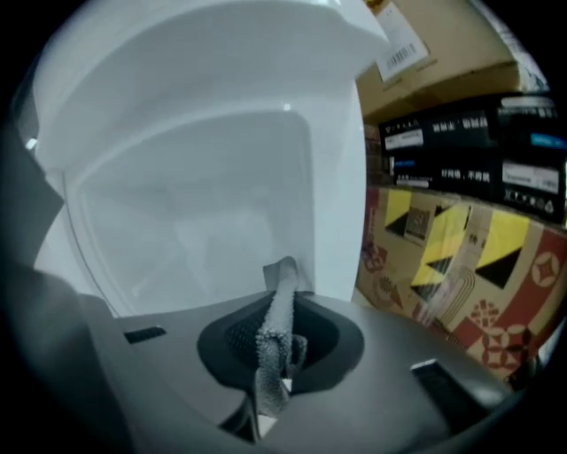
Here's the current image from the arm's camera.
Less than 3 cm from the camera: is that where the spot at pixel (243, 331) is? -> No.
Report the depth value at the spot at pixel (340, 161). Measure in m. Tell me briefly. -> The distance from the camera to the spot at pixel (340, 161) is 0.104 m.
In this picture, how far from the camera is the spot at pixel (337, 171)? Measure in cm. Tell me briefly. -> Relative to the camera, the spot at pixel (337, 171) sits at a depth of 10.6 cm.
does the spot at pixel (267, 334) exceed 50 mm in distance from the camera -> Yes.
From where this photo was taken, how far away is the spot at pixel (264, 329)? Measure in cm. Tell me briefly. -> The spot at pixel (264, 329) is at a depth of 7.0 cm.
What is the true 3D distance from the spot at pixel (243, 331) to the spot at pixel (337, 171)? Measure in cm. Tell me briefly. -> The spot at pixel (243, 331) and the spot at pixel (337, 171) are 13.4 cm apart.
